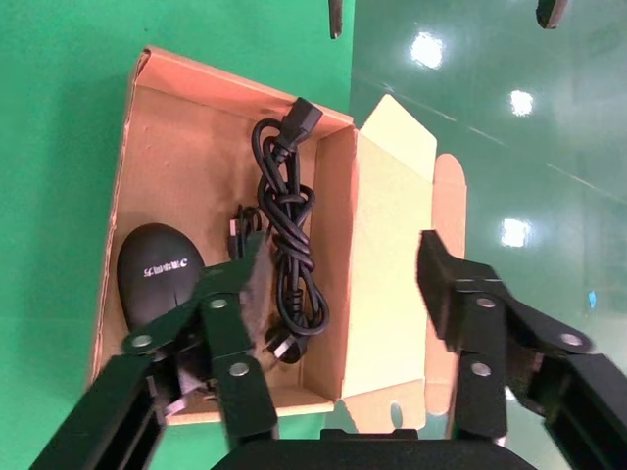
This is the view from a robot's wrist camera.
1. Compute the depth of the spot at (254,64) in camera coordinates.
~36.5 centimetres.
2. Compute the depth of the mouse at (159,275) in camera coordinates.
~28.4 centimetres.
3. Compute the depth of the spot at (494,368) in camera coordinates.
~9.0 centimetres.
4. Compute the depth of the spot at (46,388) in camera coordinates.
~26.1 centimetres.
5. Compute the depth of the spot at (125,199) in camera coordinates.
~29.3 centimetres.
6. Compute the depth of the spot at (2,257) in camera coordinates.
~25.6 centimetres.
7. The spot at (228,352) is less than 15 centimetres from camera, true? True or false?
True.
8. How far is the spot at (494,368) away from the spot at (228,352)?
~5.9 centimetres.
